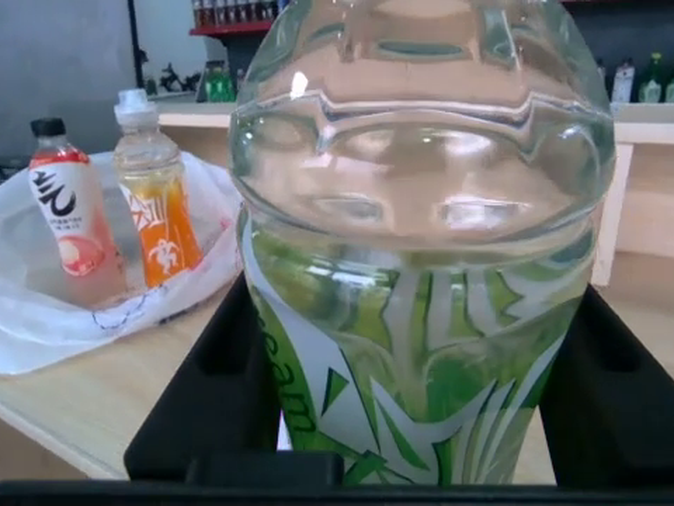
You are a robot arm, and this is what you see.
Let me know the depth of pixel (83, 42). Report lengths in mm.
About 805 mm.

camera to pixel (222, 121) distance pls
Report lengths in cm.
Roughly 71.5 cm.

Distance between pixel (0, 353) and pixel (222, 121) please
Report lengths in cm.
41.5 cm

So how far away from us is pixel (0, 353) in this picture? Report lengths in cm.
It's about 46.6 cm away.

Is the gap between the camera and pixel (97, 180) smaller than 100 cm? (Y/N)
Y.

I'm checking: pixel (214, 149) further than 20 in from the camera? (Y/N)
Y.

